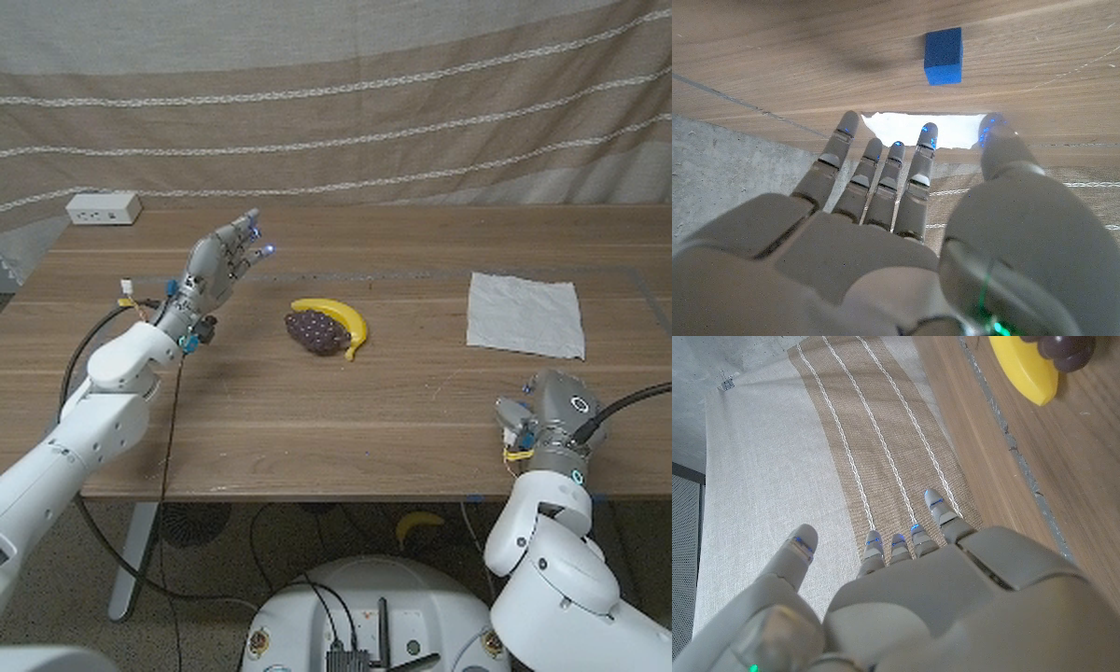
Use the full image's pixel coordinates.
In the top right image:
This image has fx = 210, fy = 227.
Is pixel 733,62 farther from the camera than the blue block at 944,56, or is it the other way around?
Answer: That's pixel 733,62.
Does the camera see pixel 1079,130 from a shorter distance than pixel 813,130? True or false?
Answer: true
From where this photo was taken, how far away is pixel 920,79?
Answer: Around 218 millimetres.
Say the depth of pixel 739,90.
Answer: Roughly 285 millimetres from the viewpoint.
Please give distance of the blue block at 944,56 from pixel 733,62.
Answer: Close to 213 millimetres.
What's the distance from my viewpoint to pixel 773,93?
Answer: Around 285 millimetres.
